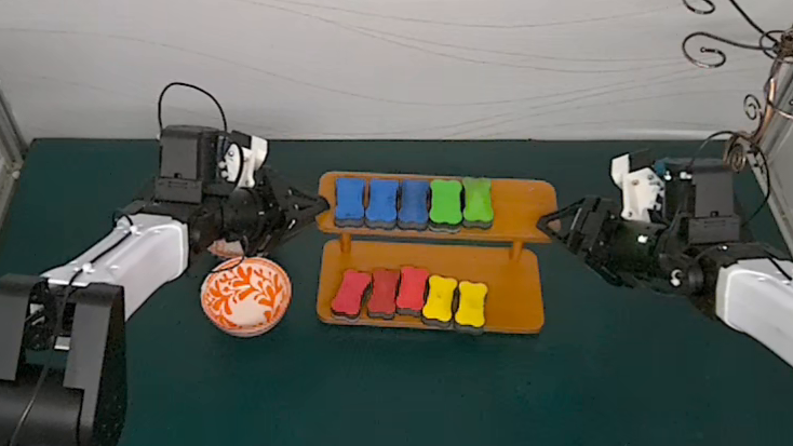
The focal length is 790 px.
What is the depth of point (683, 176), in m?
0.767
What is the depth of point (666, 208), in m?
0.789
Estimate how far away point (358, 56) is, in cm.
114.3
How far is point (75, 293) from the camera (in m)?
0.587
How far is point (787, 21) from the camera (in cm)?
93.2
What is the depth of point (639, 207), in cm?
87.5
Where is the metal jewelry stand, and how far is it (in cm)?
(790, 58), 89.4 cm
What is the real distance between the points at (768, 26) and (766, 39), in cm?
2.5
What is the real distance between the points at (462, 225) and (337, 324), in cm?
22.2
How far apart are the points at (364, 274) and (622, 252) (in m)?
0.349
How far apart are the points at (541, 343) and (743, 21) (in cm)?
45.9
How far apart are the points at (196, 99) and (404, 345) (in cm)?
39.7
